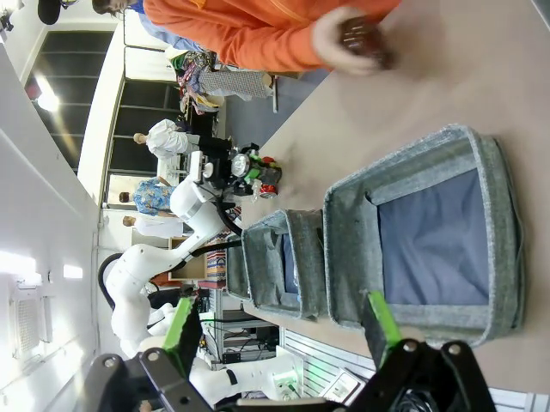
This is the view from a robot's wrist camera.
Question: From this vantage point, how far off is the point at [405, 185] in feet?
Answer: 1.4 ft.

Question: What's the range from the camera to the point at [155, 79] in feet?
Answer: Depth: 19.9 ft.

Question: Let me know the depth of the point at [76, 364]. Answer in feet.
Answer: About 11.7 ft from the camera.

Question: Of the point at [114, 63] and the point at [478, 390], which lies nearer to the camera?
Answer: The point at [478, 390] is closest.

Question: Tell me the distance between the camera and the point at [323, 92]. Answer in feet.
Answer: The camera is 2.2 ft from the point at [323, 92].

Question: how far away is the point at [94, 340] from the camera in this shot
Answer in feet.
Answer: I'd say 16.1 ft.

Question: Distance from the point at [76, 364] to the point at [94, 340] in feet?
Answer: It's about 4.7 ft.

